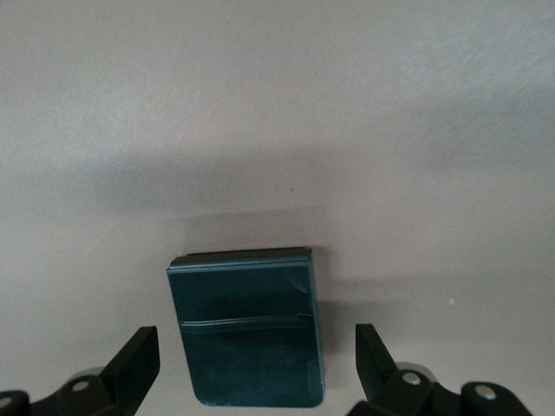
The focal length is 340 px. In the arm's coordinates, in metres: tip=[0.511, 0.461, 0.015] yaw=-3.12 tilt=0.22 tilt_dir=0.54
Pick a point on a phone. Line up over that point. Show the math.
Phone: at (246, 328)
Where the gripper would land: (257, 331)
Error right in the picture ~ -0.005 m
Error up in the picture ~ 0.003 m
Picture right, in the arm's axes = (cos(yaw), sin(yaw)) = (cos(-3.12), sin(-3.12)) = (-1.000, -0.022)
Picture up, in the arm's axes = (-sin(yaw), cos(yaw)) = (0.022, -1.000)
Move = error right * picture right + error up * picture up = -0.005 * (-1.000, -0.022) + 0.003 * (0.022, -1.000) = (0.005, -0.003) m
Goal = tip + move = (0.511, 0.461) + (0.005, -0.003) = (0.516, 0.458) m
Distance to move = sqrt(0.005**2 + (-0.003)**2) = 0.006 m
Lined up before moving (within 0.02 m)? 0.006 < 0.02, so yes
